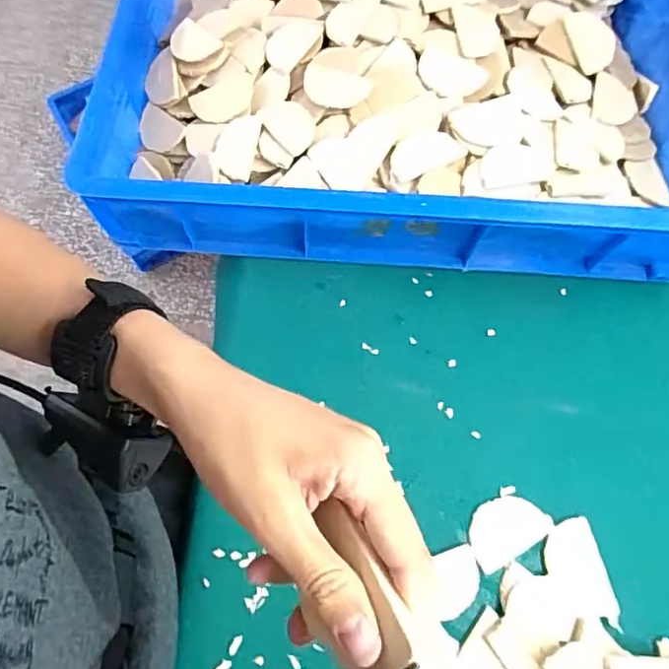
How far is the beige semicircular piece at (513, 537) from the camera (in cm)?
46.3
